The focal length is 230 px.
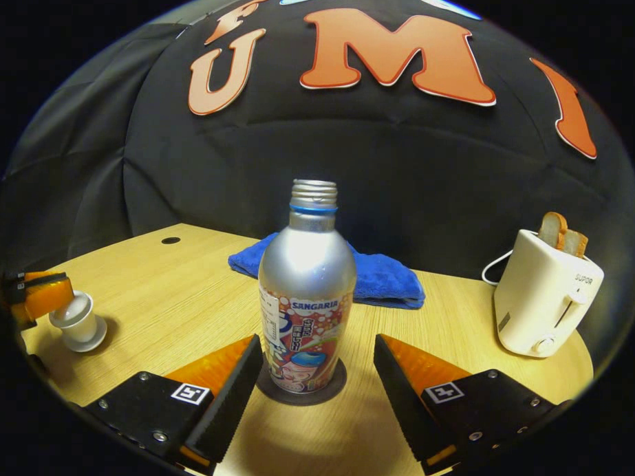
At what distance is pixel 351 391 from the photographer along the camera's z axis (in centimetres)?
16.8

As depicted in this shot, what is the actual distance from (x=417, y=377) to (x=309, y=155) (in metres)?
0.42

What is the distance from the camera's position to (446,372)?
0.264ft

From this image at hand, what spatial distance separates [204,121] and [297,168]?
319 mm

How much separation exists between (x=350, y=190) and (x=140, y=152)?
0.78 m

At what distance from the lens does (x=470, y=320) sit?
276mm

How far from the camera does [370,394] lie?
16.3 cm

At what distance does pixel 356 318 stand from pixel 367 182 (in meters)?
0.27

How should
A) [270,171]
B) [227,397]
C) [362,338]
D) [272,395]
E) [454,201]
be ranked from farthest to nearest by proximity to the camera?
[270,171], [454,201], [362,338], [272,395], [227,397]

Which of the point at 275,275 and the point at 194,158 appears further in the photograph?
the point at 194,158

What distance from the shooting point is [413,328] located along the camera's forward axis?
27.1 cm

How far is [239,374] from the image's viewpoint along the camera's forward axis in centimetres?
9.2

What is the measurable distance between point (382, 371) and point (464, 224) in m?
0.36

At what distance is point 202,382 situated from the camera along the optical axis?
0.07 metres

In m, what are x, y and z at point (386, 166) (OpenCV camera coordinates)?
(0.122, -0.146, 0.362)

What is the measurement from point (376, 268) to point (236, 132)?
456 millimetres

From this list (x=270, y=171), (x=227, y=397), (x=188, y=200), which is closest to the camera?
(x=227, y=397)

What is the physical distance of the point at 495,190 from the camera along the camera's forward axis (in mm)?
295

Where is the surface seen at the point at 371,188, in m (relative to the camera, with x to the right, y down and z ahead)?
(0.100, -0.104, 0.394)

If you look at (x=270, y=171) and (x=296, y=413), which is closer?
(x=296, y=413)

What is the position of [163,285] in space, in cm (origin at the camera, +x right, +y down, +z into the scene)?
(-27.2, 9.3, 31.2)

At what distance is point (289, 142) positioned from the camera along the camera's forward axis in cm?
40.9

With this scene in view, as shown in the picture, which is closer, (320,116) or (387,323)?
(387,323)
